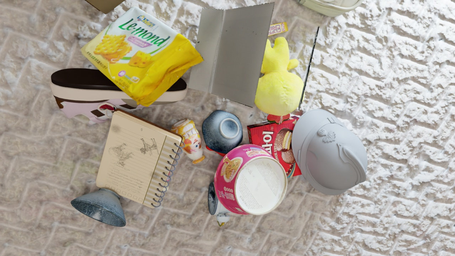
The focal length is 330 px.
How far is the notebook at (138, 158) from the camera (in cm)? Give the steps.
Endpoints: (151, 122), (121, 196)
Real span ≈ 18.3 cm
Span in pixels = √((151 - 121)² + (196 - 122)²) = 80 px
Depth = focal length × real span / span in pixels = 330 × 18.3 / 80 = 75.5 cm
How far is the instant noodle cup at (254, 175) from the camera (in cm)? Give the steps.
Endpoints: (213, 179), (287, 179)
Real span ≈ 17.4 cm
Span in pixels = 287 - 213 = 74 px
Depth = focal length × real span / span in pixels = 330 × 17.4 / 74 = 77.6 cm
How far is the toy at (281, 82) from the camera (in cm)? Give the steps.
Endpoints: (284, 37), (267, 119)
Real span ≈ 20.3 cm
Span in pixels = √((284 - 267)² + (119 - 37)²) = 84 px
Depth = focal length × real span / span in pixels = 330 × 20.3 / 84 = 79.8 cm
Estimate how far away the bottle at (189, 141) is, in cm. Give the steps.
Endpoints: (179, 120), (203, 160)
Real span ≈ 11.2 cm
Span in pixels = √((203 - 179)² + (160 - 120)²) = 47 px
Depth = focal length × real span / span in pixels = 330 × 11.2 / 47 = 78.6 cm
